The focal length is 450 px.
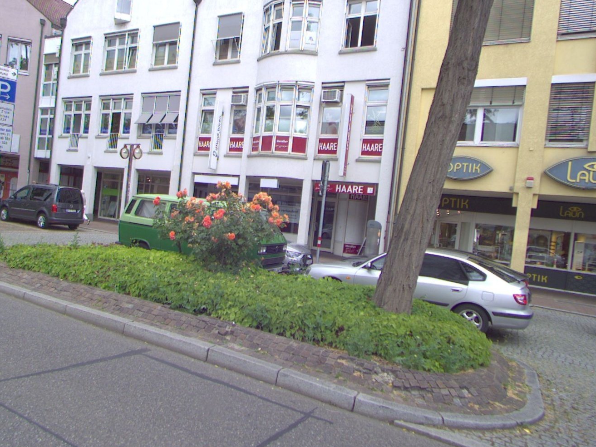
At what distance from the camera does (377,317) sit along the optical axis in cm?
578

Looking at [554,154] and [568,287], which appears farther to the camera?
[568,287]

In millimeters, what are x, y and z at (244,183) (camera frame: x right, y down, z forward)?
(-2420, -1741, 19981)

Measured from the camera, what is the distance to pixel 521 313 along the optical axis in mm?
8223

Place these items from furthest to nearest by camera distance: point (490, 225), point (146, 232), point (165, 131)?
1. point (165, 131)
2. point (490, 225)
3. point (146, 232)

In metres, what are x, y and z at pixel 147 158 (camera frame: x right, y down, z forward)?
(-7.81, -3.26, 22.50)

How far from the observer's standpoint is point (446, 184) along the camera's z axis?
6133mm

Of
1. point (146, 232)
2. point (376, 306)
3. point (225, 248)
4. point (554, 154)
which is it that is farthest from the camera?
point (554, 154)

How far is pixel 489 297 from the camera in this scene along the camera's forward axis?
837 cm

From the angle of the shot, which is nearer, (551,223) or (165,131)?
(551,223)

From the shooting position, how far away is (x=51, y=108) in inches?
1077

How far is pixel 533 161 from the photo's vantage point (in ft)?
50.9

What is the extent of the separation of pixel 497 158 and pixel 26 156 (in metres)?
27.6

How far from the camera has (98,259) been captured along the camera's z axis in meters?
7.32

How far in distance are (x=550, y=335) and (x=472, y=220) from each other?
9436 mm

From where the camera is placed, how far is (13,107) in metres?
8.14

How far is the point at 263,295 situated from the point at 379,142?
42.5ft

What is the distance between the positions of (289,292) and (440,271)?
3.92m

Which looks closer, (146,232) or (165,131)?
(146,232)

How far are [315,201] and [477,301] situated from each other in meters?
14.2

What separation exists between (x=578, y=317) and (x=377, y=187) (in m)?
8.15

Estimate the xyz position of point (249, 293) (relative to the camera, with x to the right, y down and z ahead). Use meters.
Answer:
(-0.64, 0.88, 5.80)

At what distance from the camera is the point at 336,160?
60.1 feet
